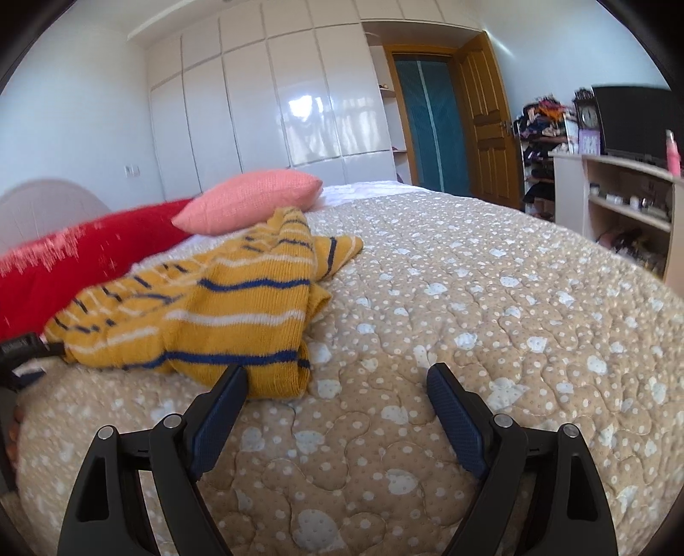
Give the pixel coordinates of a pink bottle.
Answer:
[673,155]

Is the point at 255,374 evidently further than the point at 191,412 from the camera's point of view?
Yes

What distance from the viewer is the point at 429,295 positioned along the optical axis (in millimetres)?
164

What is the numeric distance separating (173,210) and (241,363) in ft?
3.304

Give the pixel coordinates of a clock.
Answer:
(588, 114)

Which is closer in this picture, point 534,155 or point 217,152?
point 534,155

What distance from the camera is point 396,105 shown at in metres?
2.193

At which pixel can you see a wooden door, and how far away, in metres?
(487, 125), 2.000 metres

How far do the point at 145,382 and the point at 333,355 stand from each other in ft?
0.410

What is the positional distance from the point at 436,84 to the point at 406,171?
1.381 m

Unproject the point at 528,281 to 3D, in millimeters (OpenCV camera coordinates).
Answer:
(134, -9, 149)

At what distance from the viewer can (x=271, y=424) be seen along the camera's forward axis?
0.323 feet

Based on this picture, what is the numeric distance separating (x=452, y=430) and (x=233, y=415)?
0.261ft

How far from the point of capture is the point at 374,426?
0.299 feet

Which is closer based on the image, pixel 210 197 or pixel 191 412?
pixel 191 412

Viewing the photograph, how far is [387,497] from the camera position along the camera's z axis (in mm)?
65

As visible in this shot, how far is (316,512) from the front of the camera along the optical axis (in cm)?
6.3

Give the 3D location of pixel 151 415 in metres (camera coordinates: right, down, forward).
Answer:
(-0.100, 0.065, 0.103)

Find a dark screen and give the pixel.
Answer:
(633, 119)

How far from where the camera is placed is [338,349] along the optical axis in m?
0.137

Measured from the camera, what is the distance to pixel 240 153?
1.886 metres
